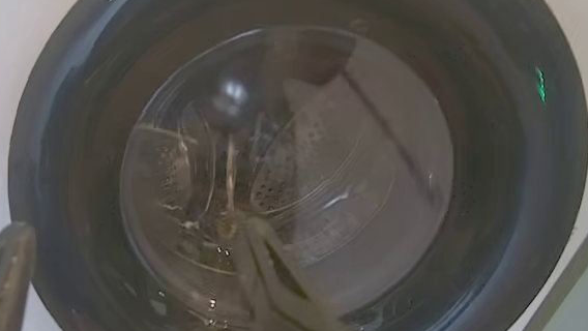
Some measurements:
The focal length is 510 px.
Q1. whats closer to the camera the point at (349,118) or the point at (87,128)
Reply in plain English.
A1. It's the point at (87,128).

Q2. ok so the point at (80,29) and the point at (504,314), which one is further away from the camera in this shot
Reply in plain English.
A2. Farther: the point at (504,314)

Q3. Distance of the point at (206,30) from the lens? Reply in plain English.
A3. About 16 inches from the camera.

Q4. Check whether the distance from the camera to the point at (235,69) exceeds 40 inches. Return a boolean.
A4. false

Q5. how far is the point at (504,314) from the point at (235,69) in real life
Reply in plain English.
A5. It comes to 13 inches.

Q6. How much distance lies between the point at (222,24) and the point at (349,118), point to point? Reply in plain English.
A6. Straight line: 6 inches.

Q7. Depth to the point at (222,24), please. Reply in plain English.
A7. I'd say 16 inches.

